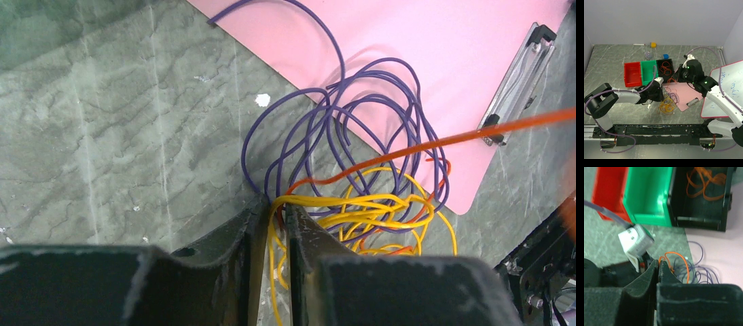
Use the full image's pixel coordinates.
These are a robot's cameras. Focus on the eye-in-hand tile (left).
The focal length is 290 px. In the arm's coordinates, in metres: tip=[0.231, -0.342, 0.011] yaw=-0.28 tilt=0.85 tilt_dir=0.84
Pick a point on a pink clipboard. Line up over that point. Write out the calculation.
Pink clipboard: at (421, 40)
Going straight down, the gripper lands at: (274, 198)
Error right in the image: about 0.098 m
Error up in the image: about 0.089 m
Image right, in the arm's axes = (cos(yaw), sin(yaw)) = (cos(-0.28), sin(-0.28)) = (0.961, -0.276)
Image up, in the arm's axes = (-sin(yaw), cos(yaw)) = (0.276, 0.961)
Move = error right * image right + error up * image up = 0.098 * (0.961, -0.276) + 0.089 * (0.276, 0.961) = (0.119, 0.058) m
Goal = tip + move = (0.231, -0.342) + (0.119, 0.058) = (0.350, -0.284) m
Length of the move = sqrt(0.119^2 + 0.058^2) = 0.132 m
Already lined up (within 0.02 m)? 0.132 >= 0.02, so no
